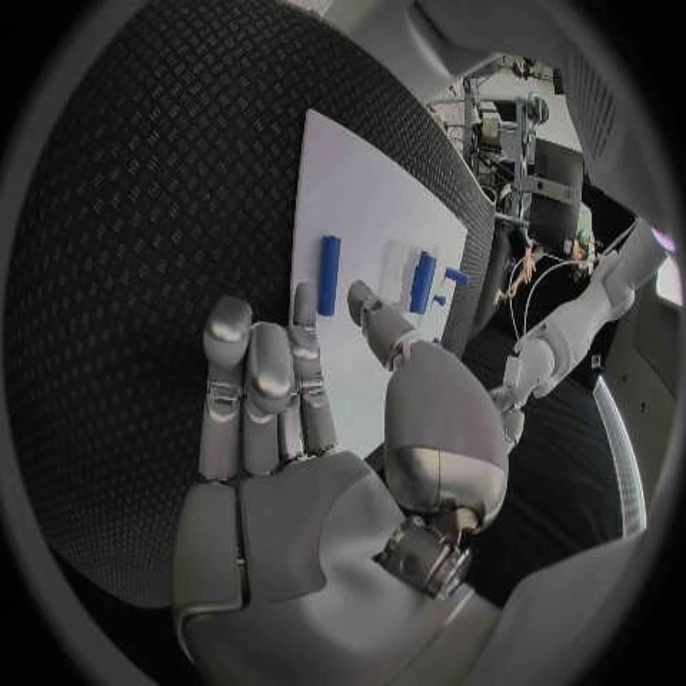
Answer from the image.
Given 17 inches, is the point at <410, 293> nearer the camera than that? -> yes
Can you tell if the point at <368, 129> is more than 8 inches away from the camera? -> no
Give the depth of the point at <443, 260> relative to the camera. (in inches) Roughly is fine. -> 11 inches
